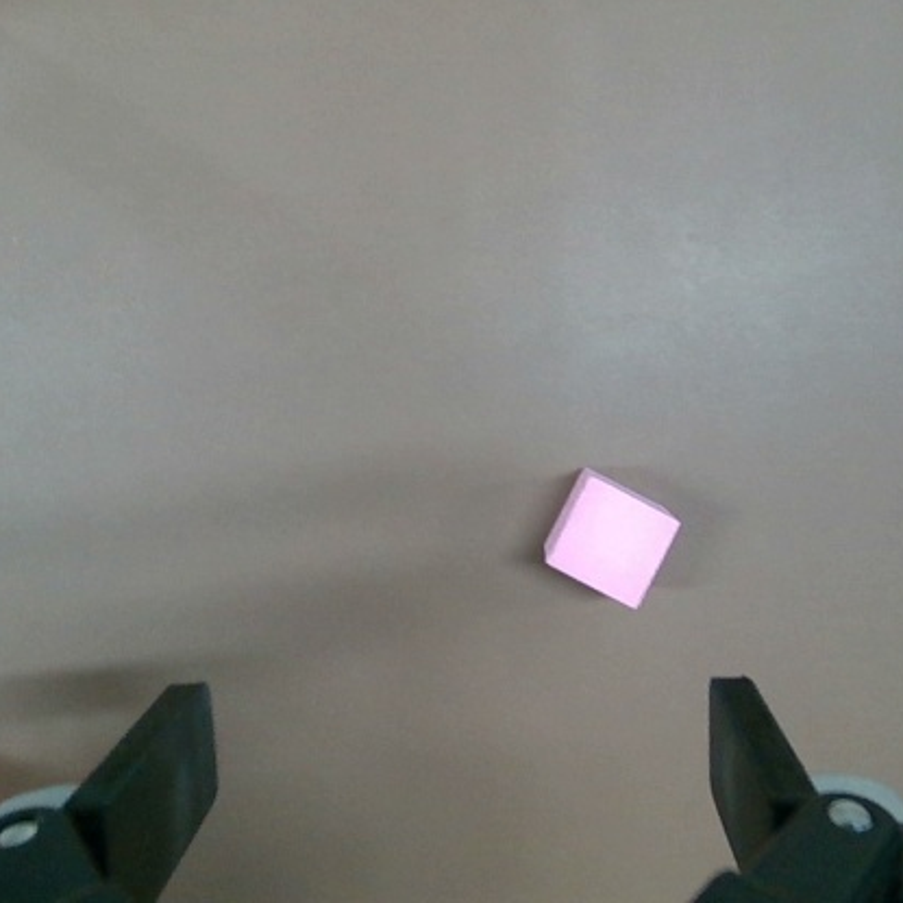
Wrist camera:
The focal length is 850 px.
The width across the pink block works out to 0.07 m.
